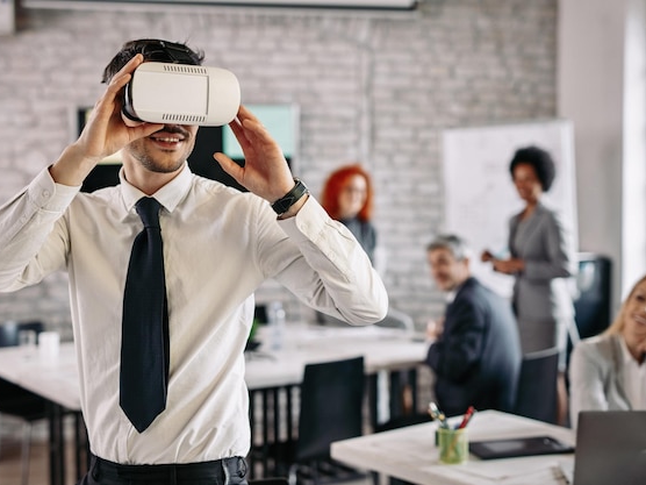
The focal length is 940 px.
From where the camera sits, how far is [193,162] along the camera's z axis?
587 cm

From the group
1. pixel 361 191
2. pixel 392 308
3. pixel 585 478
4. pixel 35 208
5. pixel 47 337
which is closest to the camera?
pixel 35 208

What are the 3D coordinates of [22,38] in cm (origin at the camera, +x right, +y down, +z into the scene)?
(-186, -126, 577)

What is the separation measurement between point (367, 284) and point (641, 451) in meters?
0.91

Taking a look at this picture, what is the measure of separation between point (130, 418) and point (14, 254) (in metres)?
0.34

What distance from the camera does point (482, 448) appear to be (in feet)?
8.23

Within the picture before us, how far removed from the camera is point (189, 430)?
1629 mm

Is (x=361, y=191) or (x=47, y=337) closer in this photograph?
(x=47, y=337)

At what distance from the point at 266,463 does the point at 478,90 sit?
12.1 ft

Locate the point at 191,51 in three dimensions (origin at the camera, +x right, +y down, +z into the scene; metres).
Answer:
(-0.24, -0.34, 1.67)

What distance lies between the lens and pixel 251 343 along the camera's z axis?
4157 millimetres

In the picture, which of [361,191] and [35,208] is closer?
[35,208]

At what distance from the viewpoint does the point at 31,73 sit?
19.0ft

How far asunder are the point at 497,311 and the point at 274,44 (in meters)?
3.00

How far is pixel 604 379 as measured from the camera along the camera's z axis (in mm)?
2957

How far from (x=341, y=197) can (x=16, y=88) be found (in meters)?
2.14

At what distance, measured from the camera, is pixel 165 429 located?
1.63 metres

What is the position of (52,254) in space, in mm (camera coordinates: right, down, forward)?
(-482, 21, 1667)

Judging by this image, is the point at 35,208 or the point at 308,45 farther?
the point at 308,45

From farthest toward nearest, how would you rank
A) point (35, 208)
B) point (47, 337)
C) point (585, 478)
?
1. point (47, 337)
2. point (585, 478)
3. point (35, 208)

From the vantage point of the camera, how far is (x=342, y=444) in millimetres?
2665

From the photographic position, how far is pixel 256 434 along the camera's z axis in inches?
228

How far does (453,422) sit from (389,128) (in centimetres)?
389
